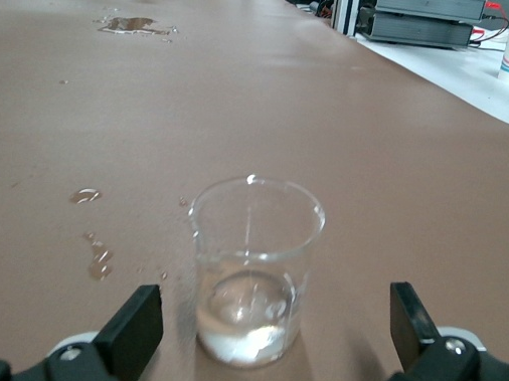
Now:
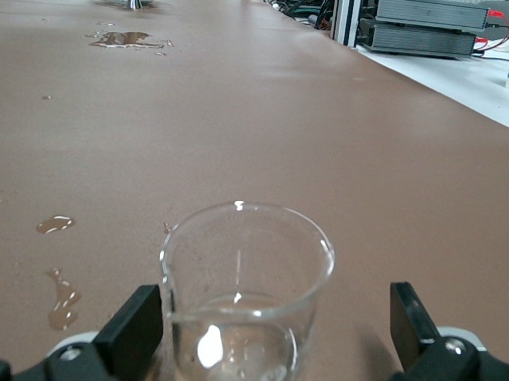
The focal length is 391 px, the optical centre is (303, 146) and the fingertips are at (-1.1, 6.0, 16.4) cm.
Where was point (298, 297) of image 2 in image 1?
[295, 247]
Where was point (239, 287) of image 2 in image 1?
[248, 246]
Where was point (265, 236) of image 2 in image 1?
[268, 207]
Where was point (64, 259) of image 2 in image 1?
[96, 225]
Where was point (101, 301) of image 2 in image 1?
[130, 258]
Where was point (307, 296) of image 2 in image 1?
[302, 246]
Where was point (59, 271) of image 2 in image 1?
[93, 235]
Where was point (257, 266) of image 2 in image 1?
[261, 234]
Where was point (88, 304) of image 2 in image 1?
[119, 260]
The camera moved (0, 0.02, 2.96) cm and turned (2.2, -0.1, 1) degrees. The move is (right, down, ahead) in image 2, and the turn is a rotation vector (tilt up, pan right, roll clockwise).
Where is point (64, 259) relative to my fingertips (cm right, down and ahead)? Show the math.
Same point in image 1: (96, 225)
Lens distortion: small
Without the rotation = (96, 225) rotated by (-2.2, 0.1, -1) degrees = (97, 244)
Parallax in x = 97 - 64 = 33 px
Pixels from centre = 97 - 303 = -206 px
Depth = (focal length * move right - pixels from centre * move ahead) / parallax = (391 * 0 - (-206) * 2.96) / 33 = (0 - (-609.76)) / 33 = 609.76 / 33 = 18.5 cm
Right of the camera = (x - centre x) * depth / focal length = (64 - 303) * 18.5 / 391 = -11.3 cm
Down from the camera = (y - centre y) * depth / focal length = (259 - 146) * 18.5 / 391 = 5.3 cm
From the fingertips = (right, down, depth) - fingertips = (-11.3, 5.3, 18.5) - (-1.1, 6.0, 16.4) = (-10.2, -0.7, 2.1) cm
Would closing now pinch that exact spot? no
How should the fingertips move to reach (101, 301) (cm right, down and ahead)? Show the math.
Same point in image 1: (130, 258)
Lens distortion: small
Without the rotation = (130, 258) rotated by (-2.2, 0.1, -1) degrees = (131, 277)
Parallax in x = 131 - 101 = 30 px
Pixels from centre = 131 - 303 = -172 px
Depth = (focal length * move right - pixels from centre * move ahead) / parallax = (391 * 0 - (-172) * 2.96) / 30 = (0 - (-509.12)) / 30 = 509.12 / 30 = 17.0 cm
Right of the camera = (x - centre x) * depth / focal length = (101 - 303) * 17.0 / 391 = -8.8 cm
Down from the camera = (y - centre y) * depth / focal length = (301 - 146) * 17.0 / 391 = 6.7 cm
From the fingertips = (right, down, depth) - fingertips = (-8.8, 6.7, 17.0) - (-1.1, 6.0, 16.4) = (-7.7, 0.7, 0.6) cm
Would closing now pinch that exact spot? no
